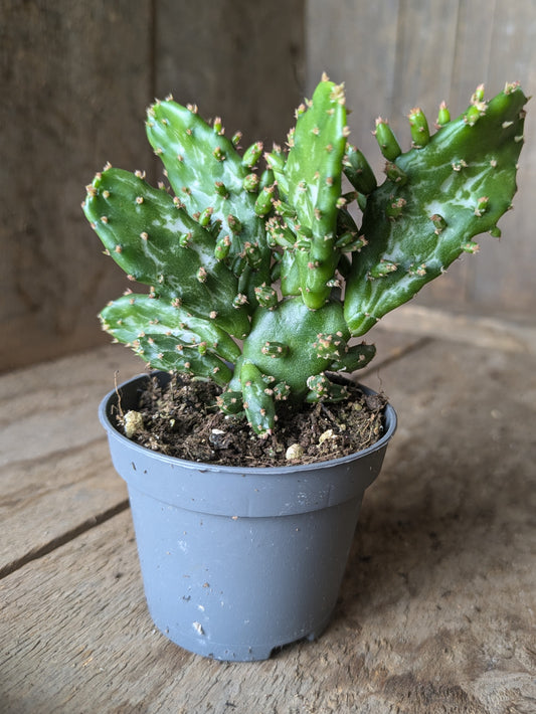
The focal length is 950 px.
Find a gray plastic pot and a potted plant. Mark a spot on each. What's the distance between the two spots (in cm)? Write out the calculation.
Gray plastic pot: at (240, 540), depth ≈ 26.5 cm
Potted plant: at (276, 338), depth ≈ 28.2 cm
Gap across the image ≈ 5.8 cm
Depth gap = 28.2 - 26.5 = 1.7 cm
Distance = √(gap across the image² + depth gap²) = √(5.8² + 1.7²) = 6.0 cm
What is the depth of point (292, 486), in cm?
25.6
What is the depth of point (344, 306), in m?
0.281
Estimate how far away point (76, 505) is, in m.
0.343
